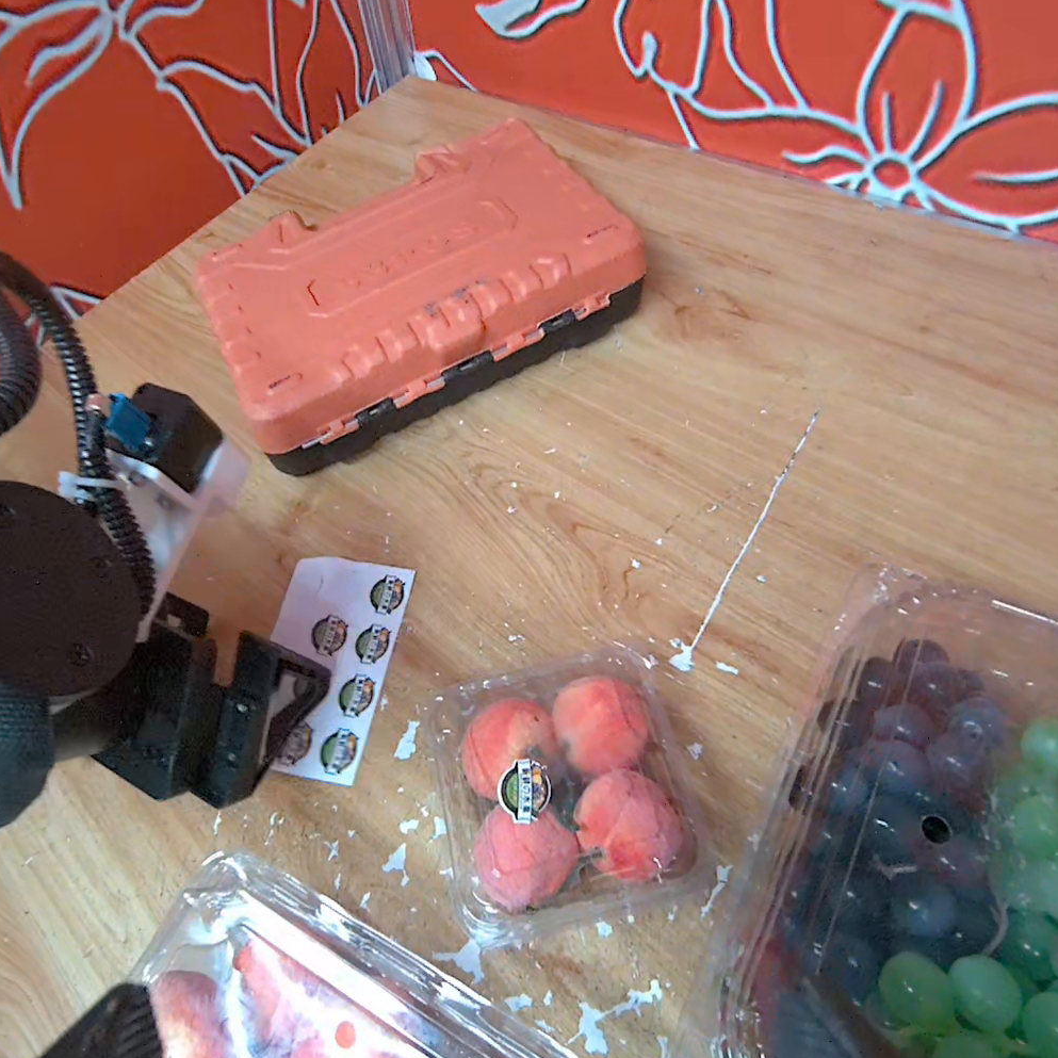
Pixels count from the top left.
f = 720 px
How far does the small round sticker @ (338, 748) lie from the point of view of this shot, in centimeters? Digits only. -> 36
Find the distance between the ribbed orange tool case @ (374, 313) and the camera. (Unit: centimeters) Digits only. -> 44
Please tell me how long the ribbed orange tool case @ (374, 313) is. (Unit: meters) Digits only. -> 0.26
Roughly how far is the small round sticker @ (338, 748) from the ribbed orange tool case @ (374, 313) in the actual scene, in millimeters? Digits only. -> 250
